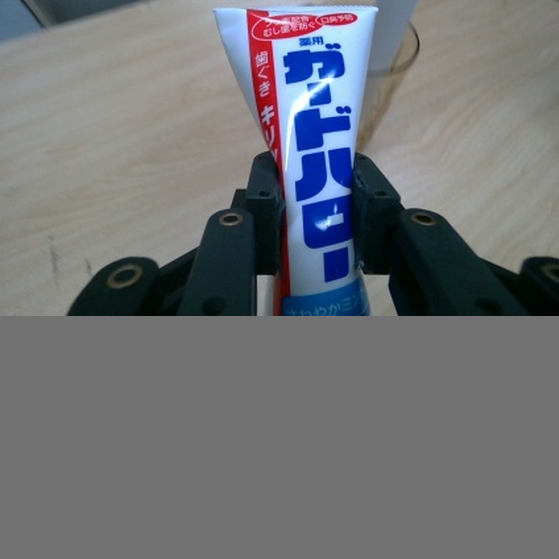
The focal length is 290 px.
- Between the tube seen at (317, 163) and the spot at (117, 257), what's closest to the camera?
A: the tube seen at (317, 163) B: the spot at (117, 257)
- A
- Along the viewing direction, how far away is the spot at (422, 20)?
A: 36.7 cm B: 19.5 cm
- A
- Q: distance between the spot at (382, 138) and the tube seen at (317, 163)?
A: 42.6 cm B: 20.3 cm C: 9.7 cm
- B
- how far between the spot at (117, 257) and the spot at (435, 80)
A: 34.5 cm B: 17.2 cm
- A
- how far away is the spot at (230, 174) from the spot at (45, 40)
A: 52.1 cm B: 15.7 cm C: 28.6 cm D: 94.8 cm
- C
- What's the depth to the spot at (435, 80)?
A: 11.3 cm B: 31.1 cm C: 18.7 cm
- B
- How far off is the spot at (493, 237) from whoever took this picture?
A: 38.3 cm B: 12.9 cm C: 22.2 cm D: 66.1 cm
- C
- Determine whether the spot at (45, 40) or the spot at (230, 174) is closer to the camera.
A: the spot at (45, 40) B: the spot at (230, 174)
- B
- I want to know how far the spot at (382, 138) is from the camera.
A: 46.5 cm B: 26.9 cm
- B
